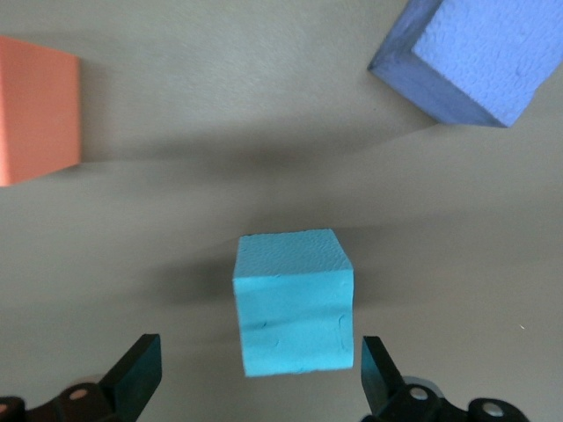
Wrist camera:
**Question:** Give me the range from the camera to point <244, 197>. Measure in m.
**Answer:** Around 0.215 m.

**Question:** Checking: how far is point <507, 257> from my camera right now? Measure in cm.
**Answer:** Around 24.2 cm.

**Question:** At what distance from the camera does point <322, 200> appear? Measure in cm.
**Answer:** Around 21.9 cm.

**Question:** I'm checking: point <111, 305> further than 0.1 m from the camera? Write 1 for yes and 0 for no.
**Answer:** 1

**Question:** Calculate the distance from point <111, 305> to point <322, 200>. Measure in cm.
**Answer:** Around 15.9 cm.

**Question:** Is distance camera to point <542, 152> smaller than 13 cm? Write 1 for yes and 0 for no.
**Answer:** 0

